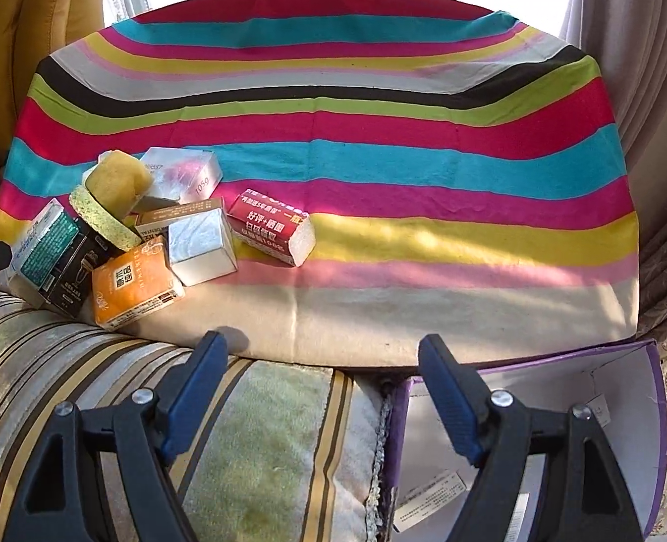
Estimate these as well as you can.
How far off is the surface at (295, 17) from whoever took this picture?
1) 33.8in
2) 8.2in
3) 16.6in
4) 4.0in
3)
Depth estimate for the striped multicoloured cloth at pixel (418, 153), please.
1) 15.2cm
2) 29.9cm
2)
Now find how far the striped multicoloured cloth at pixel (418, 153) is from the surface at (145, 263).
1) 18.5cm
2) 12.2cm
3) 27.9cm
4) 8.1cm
3)
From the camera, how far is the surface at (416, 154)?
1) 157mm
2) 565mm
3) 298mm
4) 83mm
3)
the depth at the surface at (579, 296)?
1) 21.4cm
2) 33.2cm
1)
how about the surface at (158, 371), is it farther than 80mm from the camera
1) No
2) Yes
2)
